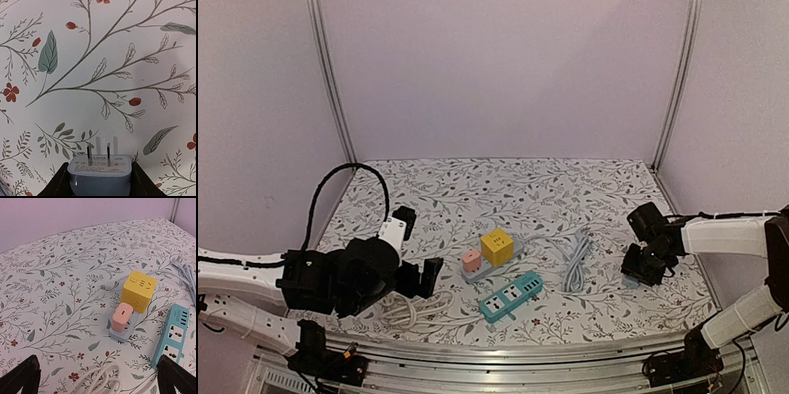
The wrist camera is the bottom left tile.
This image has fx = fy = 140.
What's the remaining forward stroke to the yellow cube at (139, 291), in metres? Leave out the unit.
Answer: 0.174
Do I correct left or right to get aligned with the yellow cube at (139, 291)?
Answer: right
